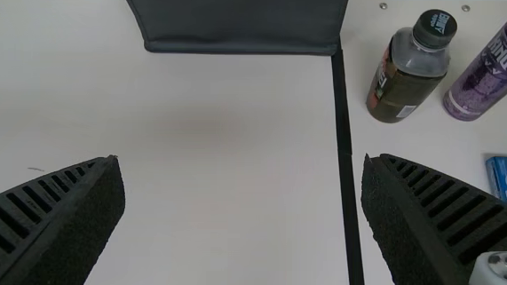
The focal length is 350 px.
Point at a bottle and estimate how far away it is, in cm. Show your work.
Pixel: (414, 65)
Endpoints: (385, 53), (441, 79)
Size in pixels = √((441 − 385)² + (79 − 53)²) = 62 px
True size ≈ 6.9 cm
Depth = focal length × true size / size in pixels = 350 × 6.9 / 62 = 39.0 cm
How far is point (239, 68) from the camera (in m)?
0.528
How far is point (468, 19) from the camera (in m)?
0.579
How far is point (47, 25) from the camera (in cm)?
56.0
